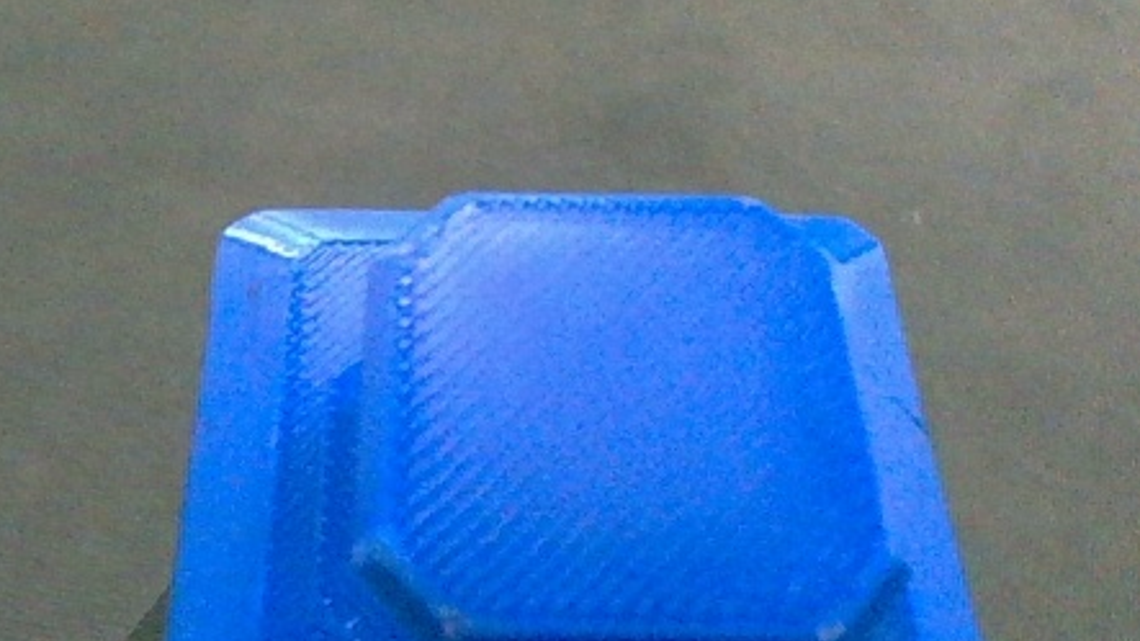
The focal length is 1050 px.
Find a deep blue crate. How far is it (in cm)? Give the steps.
Location: (570, 593)
Endpoints: (181, 548), (953, 548)
Size in the image = 953 - 181 = 772 px
Real size ≈ 4.7 cm
Distance = focal length · real size / size in the image = 1050 · 4.7 / 772 = 6.4 cm
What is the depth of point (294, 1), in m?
0.662
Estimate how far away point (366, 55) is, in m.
0.600
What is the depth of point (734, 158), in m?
0.522
